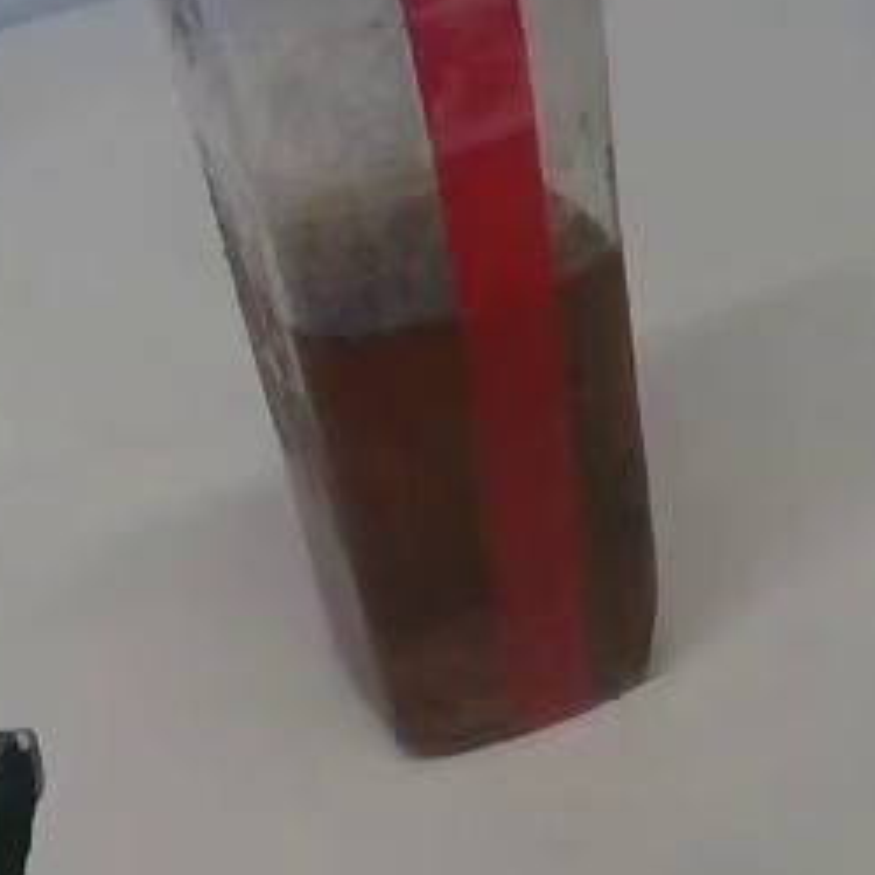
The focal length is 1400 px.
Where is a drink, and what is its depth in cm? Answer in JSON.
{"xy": [435, 505], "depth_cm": 18.4}
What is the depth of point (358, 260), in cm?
16.5
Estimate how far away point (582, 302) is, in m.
0.173
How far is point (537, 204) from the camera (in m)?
0.165
